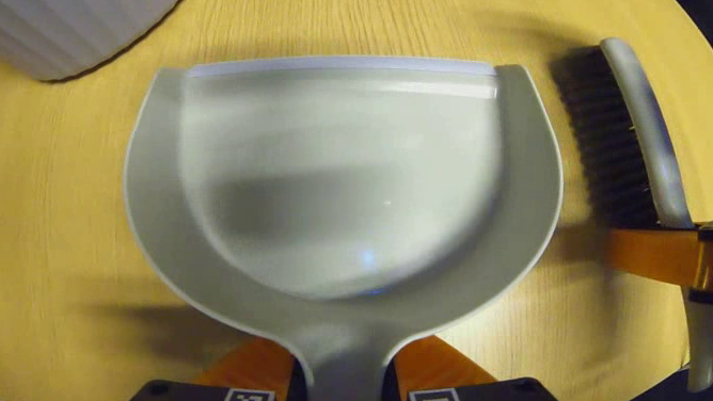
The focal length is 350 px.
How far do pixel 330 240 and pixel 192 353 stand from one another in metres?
0.091

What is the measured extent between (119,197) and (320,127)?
4.12 inches

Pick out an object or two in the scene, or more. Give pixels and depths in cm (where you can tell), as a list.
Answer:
- small broom [644,138]
- wooden desktop [41,234]
- grey dustpan [339,180]: 14.0 cm

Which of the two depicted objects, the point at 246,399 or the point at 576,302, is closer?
the point at 246,399

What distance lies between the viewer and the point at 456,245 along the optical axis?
141mm

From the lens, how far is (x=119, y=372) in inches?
4.95

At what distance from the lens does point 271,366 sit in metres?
0.096

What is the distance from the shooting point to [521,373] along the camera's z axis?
143 mm

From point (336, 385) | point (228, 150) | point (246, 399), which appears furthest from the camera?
point (228, 150)

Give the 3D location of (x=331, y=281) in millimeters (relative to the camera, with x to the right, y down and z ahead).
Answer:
(-10, 37, 136)

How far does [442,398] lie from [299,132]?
121 mm

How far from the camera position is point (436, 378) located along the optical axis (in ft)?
0.289

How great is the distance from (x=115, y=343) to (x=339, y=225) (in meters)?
0.136

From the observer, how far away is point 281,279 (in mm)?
134

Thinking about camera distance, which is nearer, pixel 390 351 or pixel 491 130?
pixel 390 351

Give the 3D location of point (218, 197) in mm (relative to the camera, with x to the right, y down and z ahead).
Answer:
(-58, -1, 136)

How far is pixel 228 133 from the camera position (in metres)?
0.136

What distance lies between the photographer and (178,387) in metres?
0.070
